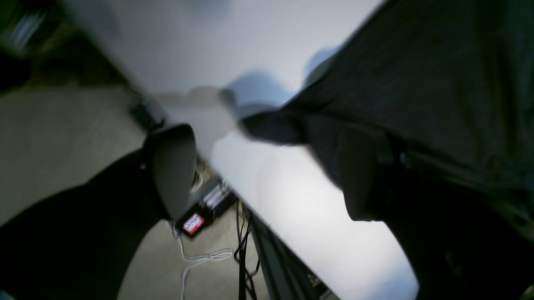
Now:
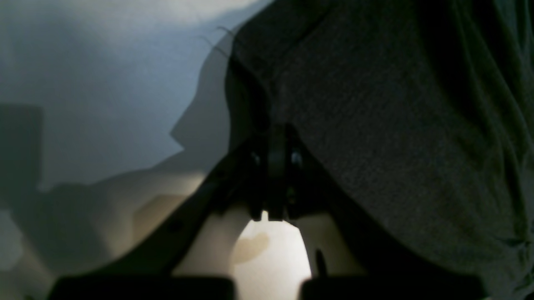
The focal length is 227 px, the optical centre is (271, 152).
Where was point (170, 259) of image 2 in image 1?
on the gripper
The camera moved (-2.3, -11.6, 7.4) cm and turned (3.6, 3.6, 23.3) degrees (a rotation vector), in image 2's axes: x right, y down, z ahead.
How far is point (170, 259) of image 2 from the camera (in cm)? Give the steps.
Same point in image 1: it moves with the camera, so can't triangulate
Estimated depth ~ 5.1 cm
